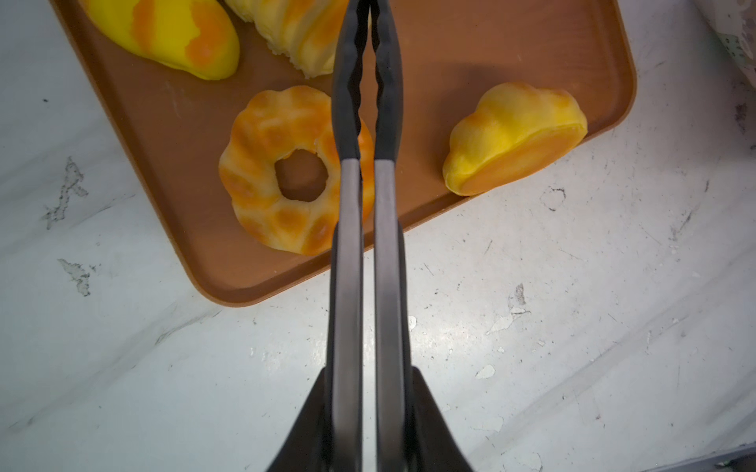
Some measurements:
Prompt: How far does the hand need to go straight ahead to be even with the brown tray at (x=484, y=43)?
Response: 19.0 cm.

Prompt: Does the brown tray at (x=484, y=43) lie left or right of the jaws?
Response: Right.

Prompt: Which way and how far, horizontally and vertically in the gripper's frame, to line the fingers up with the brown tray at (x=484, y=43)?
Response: Right: 9.4 cm / up: 11.9 cm.

